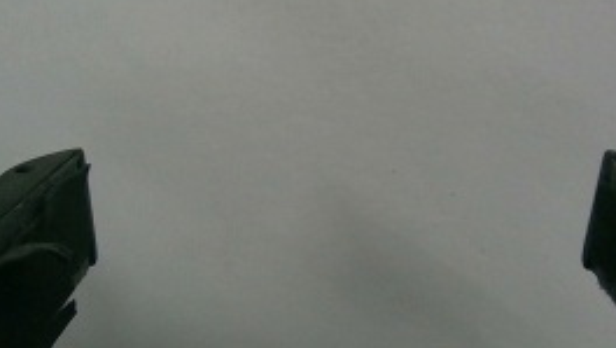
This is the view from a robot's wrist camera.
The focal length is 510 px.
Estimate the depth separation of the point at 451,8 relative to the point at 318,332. 2.4 centimetres.
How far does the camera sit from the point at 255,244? 15.4 centimetres.
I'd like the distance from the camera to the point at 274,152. 16.0 centimetres.
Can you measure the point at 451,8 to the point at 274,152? 7.9 centimetres.
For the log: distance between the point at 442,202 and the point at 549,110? 4.8 centimetres.
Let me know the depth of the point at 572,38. 17.2 centimetres.
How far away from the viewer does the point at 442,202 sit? 15.8 centimetres.
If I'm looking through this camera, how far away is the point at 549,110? 16.6 centimetres.
